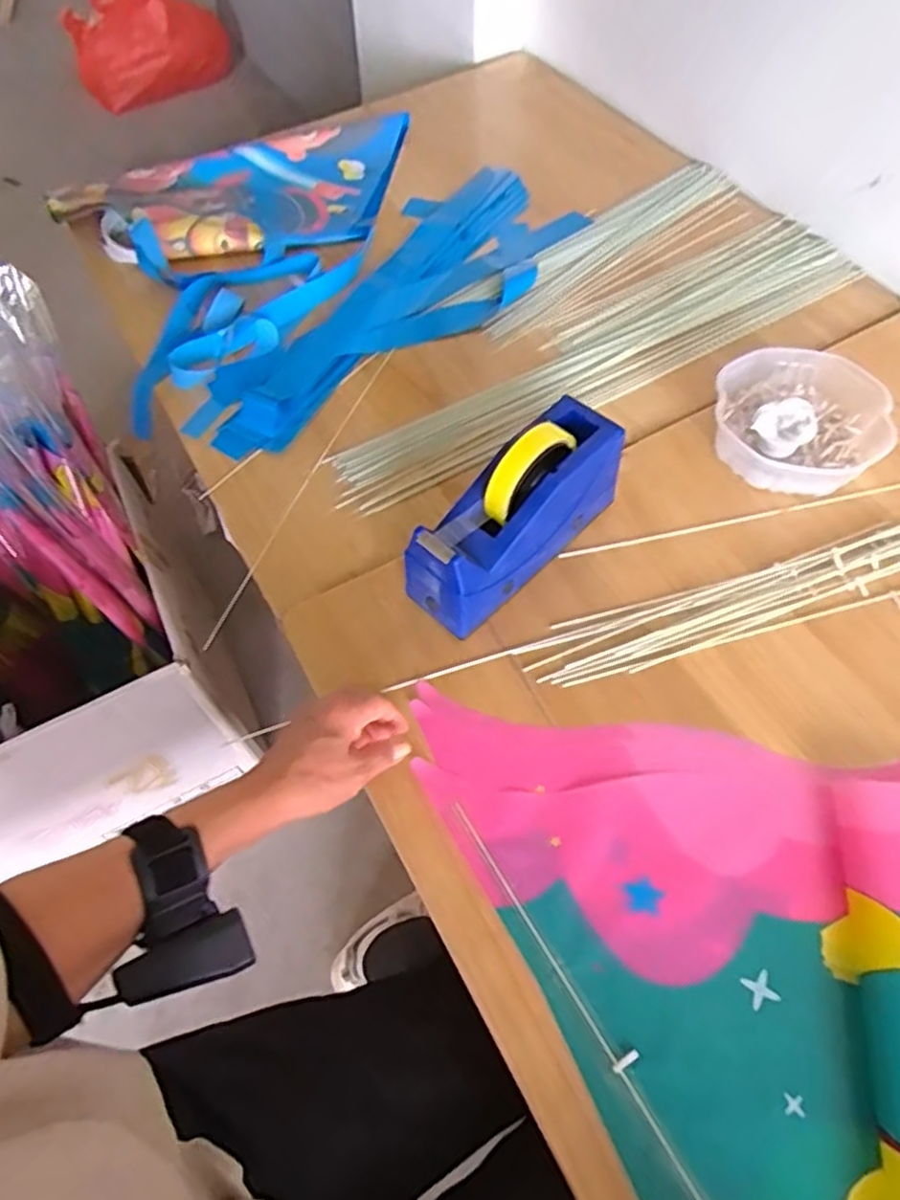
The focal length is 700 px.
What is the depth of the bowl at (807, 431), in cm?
66.7
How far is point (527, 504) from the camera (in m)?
0.541
